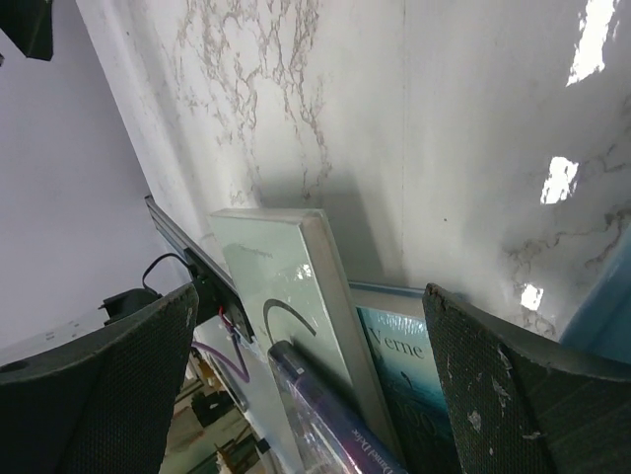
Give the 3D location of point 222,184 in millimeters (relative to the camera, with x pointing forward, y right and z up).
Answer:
(376, -89, 52)

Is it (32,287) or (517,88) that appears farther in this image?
(32,287)

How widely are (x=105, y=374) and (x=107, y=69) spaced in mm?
597

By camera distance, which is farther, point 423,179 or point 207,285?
point 207,285

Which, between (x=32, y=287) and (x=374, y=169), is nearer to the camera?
(x=374, y=169)

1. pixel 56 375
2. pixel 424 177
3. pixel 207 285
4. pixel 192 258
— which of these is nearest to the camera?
pixel 56 375

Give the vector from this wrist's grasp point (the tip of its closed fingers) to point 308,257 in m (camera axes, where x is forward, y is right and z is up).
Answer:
(0.045, -0.001, 0.011)

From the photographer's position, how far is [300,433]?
9.76 inches

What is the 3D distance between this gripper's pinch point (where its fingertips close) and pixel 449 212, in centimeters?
6.9

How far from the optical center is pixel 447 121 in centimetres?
14.6

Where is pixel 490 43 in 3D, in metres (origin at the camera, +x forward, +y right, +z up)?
(0.121, 0.056, 0.061)

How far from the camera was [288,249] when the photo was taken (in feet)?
0.69

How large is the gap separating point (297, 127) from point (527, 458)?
195 millimetres

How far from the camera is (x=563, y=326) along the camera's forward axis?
0.472 ft

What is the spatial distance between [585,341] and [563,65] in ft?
0.25

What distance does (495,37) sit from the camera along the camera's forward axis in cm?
11.9

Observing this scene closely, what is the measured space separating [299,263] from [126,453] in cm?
12.5

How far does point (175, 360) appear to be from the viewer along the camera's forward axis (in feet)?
0.41

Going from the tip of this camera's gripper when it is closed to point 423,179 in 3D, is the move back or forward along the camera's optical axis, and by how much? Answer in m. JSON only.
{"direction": "forward", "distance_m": 0.019}

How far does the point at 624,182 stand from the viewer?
0.356 ft

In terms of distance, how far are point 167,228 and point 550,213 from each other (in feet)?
2.26

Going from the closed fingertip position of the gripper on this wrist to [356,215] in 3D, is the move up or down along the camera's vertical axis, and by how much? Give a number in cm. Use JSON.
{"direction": "up", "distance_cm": 3.3}

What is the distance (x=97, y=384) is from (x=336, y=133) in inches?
6.28

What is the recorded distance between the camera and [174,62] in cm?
34.2

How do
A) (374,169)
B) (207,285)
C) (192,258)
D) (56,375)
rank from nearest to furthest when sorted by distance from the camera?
1. (56,375)
2. (374,169)
3. (207,285)
4. (192,258)

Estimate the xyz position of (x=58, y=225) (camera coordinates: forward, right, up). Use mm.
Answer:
(698, -466, 22)

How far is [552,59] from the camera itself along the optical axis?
0.11m
